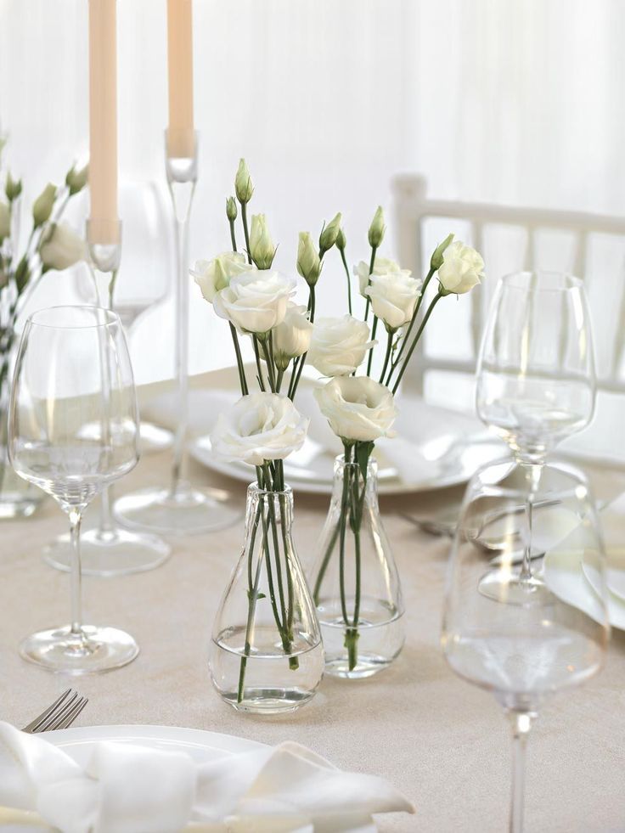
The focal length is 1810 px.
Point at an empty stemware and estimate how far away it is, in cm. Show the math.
Pixel: (75, 452)
Opposite edges: (70, 306), (80, 673)
Apparent size = sqrt((80 - 70)^2 + (673 - 306)^2) = 367 px
Real size ≈ 21.8 cm
Distance = focal length * real size / apparent size = 1810 * 21.8 / 367 = 107.5 cm
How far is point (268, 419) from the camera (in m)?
0.990
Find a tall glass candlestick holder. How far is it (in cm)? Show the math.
Pixel: (179, 492)
Opposite edges: (166, 132), (176, 532)
Apparent size = sqrt((176 - 166)^2 + (532 - 132)^2) = 400 px
Real size ≈ 29.7 cm
Distance = focal length * real size / apparent size = 1810 * 29.7 / 400 = 134.4 cm
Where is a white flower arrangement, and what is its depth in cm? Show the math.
Pixel: (319, 346)
Opposite edges: (285, 644), (336, 215)
Apparent size = sqrt((336 - 285)^2 + (644 - 215)^2) = 432 px
Real size ≈ 24.2 cm
Distance = focal length * real size / apparent size = 1810 * 24.2 / 432 = 101.4 cm
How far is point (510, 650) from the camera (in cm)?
87.3
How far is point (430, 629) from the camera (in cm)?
115.5
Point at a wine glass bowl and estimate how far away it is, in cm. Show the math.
Pixel: (508, 603)
Opposite edges: (518, 830), (520, 465)
Apparent size = sqrt((520 - 518)^2 + (830 - 465)^2) = 365 px
Real size ≈ 17.4 cm
Distance = focal length * real size / apparent size = 1810 * 17.4 / 365 = 86.3 cm
